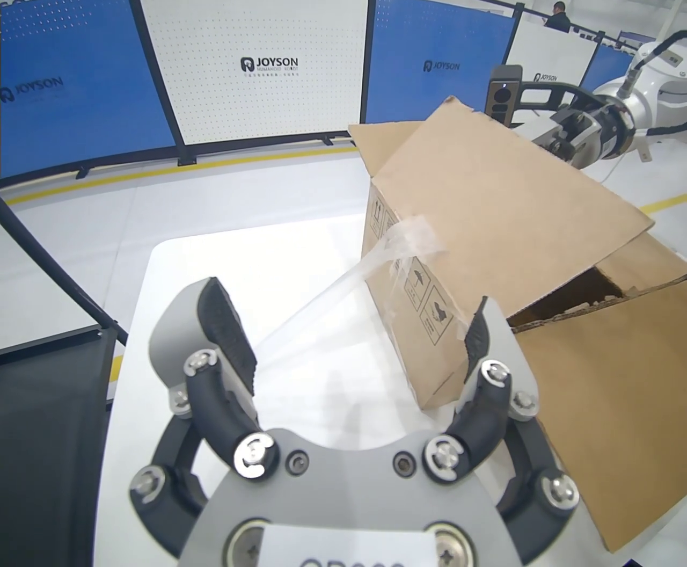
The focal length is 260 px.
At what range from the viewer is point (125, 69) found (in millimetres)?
1437

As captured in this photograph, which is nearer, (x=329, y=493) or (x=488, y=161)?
(x=329, y=493)

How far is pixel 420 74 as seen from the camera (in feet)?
6.868

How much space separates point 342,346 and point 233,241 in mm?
284

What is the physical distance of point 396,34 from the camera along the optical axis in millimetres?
1830

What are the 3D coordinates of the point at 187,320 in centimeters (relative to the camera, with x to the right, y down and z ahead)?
(-5.3, 1.2, 8.3)

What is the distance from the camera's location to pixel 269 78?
1.769 meters

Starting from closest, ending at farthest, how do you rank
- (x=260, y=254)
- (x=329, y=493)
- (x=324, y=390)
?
(x=329, y=493), (x=324, y=390), (x=260, y=254)

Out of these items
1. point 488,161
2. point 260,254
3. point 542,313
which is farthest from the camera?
point 260,254

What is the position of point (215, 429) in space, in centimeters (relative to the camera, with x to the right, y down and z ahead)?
(-3.4, 3.7, 6.4)

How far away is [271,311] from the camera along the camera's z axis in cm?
37.0

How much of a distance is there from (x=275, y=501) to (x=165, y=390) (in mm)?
315

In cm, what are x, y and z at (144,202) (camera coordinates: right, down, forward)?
(-128.8, -51.2, 155.5)

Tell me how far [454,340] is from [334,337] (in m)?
0.181

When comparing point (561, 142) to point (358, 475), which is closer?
point (358, 475)

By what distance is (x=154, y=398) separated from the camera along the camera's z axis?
27.9 cm

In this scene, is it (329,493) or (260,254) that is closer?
(329,493)

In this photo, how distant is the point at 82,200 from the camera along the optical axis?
152.6 cm

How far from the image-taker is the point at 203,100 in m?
1.713

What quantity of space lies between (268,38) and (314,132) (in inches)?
26.88

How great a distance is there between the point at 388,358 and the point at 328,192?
163.5 centimetres

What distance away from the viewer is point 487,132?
8.20 inches

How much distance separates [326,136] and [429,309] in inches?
94.29
